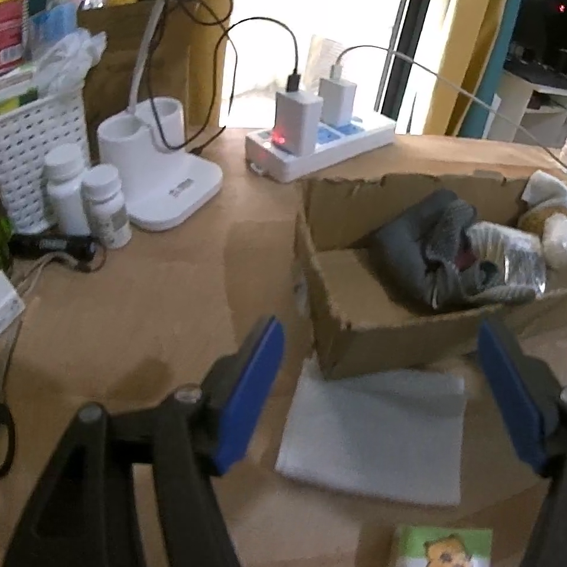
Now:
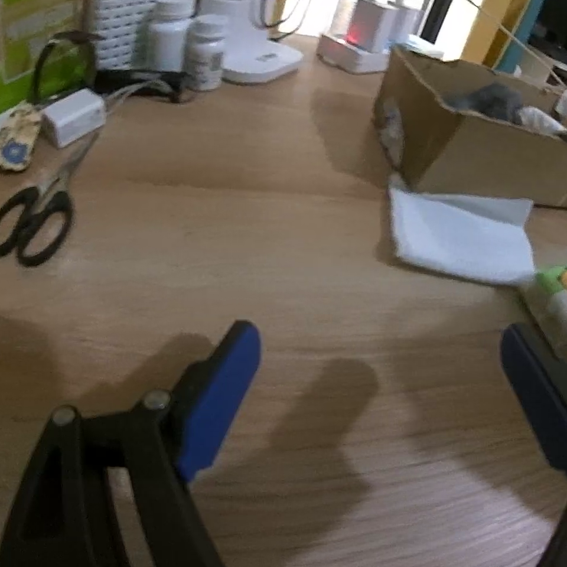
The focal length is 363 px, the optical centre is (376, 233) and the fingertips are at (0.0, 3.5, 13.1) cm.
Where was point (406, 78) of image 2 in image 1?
[305, 250]
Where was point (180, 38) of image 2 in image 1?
[77, 199]
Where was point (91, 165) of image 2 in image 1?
[20, 365]
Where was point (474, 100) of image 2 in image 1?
[415, 219]
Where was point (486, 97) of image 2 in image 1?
[430, 211]
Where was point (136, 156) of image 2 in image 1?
[54, 355]
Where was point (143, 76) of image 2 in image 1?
[52, 245]
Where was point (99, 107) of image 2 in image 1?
[15, 297]
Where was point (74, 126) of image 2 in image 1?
out of view
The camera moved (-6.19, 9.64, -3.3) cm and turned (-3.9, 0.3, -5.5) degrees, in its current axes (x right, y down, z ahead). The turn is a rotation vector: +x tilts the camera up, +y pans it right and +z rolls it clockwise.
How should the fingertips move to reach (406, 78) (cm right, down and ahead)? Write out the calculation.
Same point in image 1: (305, 250)
Lens distortion: too large to triangulate
Estimated depth ≈ 23.6 cm
Right of the camera ≈ 2.1 cm
Down from the camera ≈ -10.8 cm
From the fingertips = (right, down, depth) − fingertips = (2.1, -10.8, 23.6) − (0.0, 3.5, 13.1) = (2.1, -14.3, 10.5) cm
Would the fingertips close on that exact spot? no
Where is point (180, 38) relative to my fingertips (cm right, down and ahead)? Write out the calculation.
Same point in image 1: (77, 199)
Lens distortion: too large to triangulate
Estimated depth ≈ 22.7 cm
Right of the camera ≈ -15.6 cm
Down from the camera ≈ -15.5 cm
From the fingertips = (right, down, depth) − fingertips = (-15.6, -15.5, 22.7) − (0.0, 3.5, 13.1) = (-15.6, -19.0, 9.6) cm
Would the fingertips close on that exact spot? no
